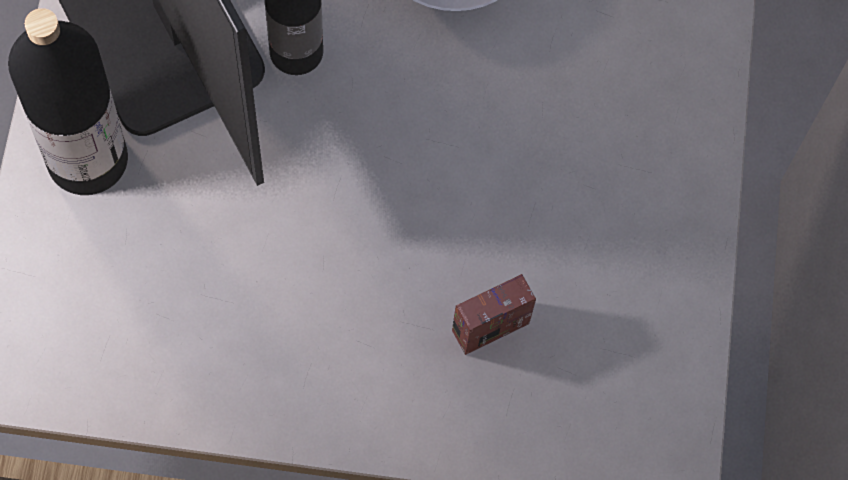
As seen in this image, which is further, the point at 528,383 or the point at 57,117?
the point at 528,383

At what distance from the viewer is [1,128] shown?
109.63 inches

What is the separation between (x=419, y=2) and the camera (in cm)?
202.1

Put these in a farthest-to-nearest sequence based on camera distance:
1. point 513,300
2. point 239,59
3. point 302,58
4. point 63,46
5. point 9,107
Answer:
point 9,107 → point 302,58 → point 513,300 → point 63,46 → point 239,59

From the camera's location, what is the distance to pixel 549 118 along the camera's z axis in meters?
2.02

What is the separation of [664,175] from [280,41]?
44.1cm

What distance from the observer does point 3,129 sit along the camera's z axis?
2.78 meters

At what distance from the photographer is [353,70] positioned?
2037 mm

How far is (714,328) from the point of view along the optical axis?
1942 mm

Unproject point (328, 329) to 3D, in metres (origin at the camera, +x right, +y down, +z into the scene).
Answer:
(-0.100, 0.094, 1.927)

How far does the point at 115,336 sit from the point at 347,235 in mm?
267

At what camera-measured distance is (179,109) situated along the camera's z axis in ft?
6.57

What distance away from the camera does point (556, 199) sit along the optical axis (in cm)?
198.9

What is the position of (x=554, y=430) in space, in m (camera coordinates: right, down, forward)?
(0.135, 0.196, 1.896)

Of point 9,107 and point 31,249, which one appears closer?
point 31,249

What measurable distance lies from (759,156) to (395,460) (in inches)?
44.65

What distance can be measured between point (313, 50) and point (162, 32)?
6.94 inches
